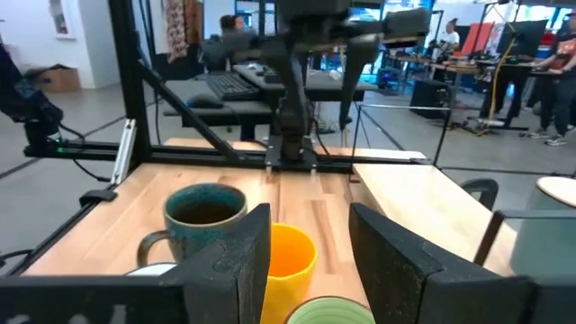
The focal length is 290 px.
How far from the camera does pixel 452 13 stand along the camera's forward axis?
14.331ft

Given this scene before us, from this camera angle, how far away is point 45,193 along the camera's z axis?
1.98m

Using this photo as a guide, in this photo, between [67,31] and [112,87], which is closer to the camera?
[67,31]

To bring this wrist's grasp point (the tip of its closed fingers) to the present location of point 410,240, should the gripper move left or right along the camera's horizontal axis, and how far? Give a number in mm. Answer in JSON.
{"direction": "right", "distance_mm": 21}

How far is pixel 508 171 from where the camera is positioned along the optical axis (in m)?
2.78

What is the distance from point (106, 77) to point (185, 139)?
4.65m

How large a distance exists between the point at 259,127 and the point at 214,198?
629mm

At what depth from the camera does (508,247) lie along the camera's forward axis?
42.2 centimetres

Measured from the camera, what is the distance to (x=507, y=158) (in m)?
3.08

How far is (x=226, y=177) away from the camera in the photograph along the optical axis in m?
0.66

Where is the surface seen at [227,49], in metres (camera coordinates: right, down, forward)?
(-0.054, -0.107, 0.270)

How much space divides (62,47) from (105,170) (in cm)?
466.5

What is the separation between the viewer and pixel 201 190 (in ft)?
1.30

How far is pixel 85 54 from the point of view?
4170 mm

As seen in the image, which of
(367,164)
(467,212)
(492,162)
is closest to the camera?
(467,212)

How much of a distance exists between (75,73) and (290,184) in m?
5.00

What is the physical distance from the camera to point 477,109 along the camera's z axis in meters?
3.95

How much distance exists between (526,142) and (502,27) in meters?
1.47

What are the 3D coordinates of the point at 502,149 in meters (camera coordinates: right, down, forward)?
(2.492, -0.162, 3.314)

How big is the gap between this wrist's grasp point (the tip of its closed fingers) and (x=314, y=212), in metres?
0.46

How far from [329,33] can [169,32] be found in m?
3.88

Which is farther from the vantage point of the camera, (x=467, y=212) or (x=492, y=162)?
(x=492, y=162)

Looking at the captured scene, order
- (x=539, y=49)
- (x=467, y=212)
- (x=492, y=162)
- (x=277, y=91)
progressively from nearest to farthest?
(x=467, y=212)
(x=277, y=91)
(x=492, y=162)
(x=539, y=49)

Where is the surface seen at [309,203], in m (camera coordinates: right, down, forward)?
(0.047, 0.080, 0.585)

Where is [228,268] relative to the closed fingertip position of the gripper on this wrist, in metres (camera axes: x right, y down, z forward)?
(-0.022, 0.003, -0.049)

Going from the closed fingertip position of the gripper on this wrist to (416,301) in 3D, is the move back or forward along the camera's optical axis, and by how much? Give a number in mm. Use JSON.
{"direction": "back", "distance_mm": 47}

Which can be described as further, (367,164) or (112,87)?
(112,87)
